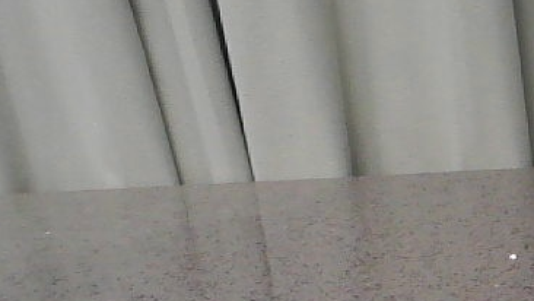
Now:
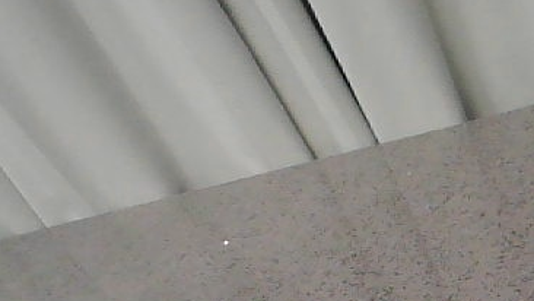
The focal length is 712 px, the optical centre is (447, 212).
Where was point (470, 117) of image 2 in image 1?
[356, 174]
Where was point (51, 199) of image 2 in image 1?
out of view
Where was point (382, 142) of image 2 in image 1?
[258, 180]
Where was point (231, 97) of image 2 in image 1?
[110, 96]
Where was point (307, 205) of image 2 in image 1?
[154, 215]
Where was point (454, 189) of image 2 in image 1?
[318, 219]
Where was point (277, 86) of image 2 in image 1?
[164, 99]
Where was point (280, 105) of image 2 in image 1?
[161, 120]
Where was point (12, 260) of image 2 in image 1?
out of view
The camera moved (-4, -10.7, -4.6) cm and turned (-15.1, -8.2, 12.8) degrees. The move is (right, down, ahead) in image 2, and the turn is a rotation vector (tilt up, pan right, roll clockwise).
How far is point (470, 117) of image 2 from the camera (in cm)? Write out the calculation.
Same point in image 1: (356, 174)
Lens distortion: small
With the camera's turn undone = (356, 174) rotated by (15.1, 8.2, -12.8) degrees = (428, -8)
Shift in y = -8 - 117 = -125 px
Pixels from centre = -8 - 212 = -220 px
Depth = (focal length × move down - pixels from centre × move ahead) / shift = (712 × (-10.7) - (-220) × (-4.6)) / (-125) = (-7618.4 - 1012) / (-125) = -8630.4 / (-125) = 69.0 cm
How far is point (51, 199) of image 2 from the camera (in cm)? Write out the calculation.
Same point in image 1: out of view, so can't triangulate
Estimated depth ≈ 82.8 cm
